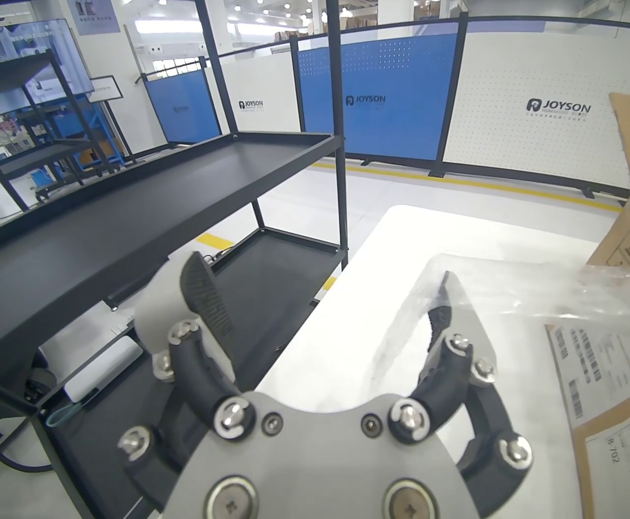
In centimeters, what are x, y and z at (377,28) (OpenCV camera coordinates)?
(44.4, -186.5, 178.6)

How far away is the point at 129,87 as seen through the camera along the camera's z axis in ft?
10.18

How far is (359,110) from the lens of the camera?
220.4cm

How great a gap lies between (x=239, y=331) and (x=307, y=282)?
0.742ft

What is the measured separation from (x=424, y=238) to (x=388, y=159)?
2.25m

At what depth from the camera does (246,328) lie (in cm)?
59.3

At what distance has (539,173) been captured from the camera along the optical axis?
1782 mm

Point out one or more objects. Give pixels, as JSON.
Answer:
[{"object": "clear plastic bag", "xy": [516, 289]}]

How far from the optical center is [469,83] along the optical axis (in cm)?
169.8

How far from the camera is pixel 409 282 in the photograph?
0.33 meters

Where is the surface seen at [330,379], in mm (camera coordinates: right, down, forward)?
(9, 121, 234)

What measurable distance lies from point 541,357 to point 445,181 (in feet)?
7.13

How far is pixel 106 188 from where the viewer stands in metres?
0.45

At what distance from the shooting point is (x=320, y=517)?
46 millimetres

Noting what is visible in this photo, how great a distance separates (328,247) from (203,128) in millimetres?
3471

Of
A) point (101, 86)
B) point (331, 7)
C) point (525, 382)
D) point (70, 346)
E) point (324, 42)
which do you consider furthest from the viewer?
point (101, 86)

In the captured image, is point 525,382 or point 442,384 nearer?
point 442,384

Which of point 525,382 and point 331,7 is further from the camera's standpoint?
point 331,7
